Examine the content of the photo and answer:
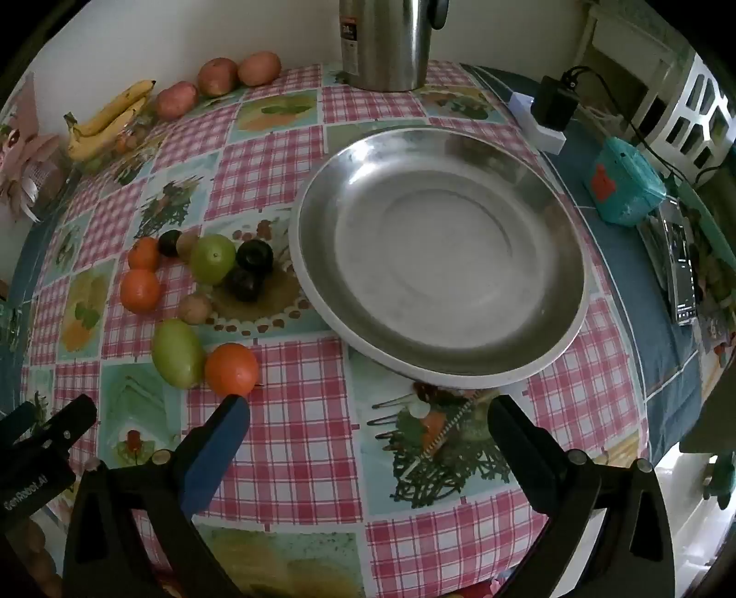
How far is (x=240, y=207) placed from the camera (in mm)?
230

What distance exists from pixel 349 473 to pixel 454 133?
0.293 metres

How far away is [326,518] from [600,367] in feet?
0.765

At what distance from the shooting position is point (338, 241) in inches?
8.28

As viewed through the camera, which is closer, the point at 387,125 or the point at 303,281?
the point at 303,281

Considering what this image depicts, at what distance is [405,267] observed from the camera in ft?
0.673

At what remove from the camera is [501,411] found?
8.7 centimetres

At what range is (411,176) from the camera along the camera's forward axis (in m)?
0.234

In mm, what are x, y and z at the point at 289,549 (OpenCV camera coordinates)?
(-48, 146, 127)

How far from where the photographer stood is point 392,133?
8.55 inches

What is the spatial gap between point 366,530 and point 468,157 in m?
0.313

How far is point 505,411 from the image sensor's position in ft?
0.276

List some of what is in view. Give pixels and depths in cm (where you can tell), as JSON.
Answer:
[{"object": "charger", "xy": [554, 108], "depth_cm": 21.0}, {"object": "empty steel plate", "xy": [442, 249], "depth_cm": 21.1}, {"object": "teal box", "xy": [626, 189]}, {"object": "green fruit", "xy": [177, 352], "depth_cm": 15.3}]

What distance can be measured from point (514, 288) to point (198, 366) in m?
0.237

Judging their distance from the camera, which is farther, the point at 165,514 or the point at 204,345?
the point at 204,345

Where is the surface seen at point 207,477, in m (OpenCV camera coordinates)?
(-0.048, 0.048, 0.065)

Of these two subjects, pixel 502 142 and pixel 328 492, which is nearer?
pixel 328 492

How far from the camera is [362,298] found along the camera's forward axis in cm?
19.4
